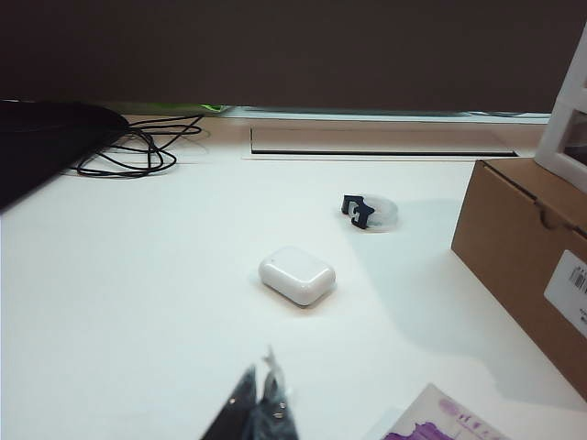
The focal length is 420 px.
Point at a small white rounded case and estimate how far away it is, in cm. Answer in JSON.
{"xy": [298, 276], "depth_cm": 30.9}
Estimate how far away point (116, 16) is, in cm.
59.4
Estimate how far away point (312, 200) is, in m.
0.450
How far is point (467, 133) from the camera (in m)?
0.668
